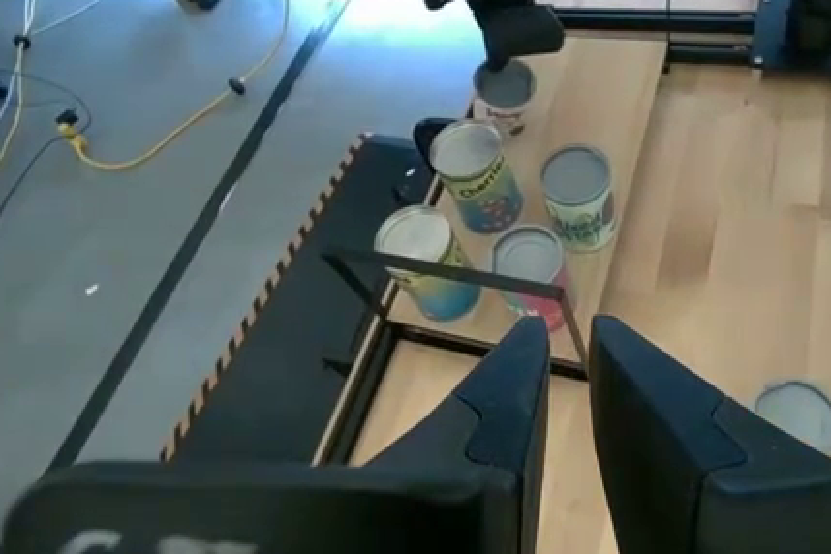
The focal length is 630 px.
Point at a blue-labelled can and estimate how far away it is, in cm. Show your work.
Position in the image: (467, 155)
Edges: (450, 190), (506, 162)
Size in pixels = √((506 − 450)² + (190 − 162)²) = 63 px
Physical size ≈ 5.7 cm
Depth = focal length × physical size / size in pixels = 630 × 5.7 / 63 = 57.0 cm
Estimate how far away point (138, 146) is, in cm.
226.3
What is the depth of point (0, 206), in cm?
225.7
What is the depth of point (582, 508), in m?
0.521
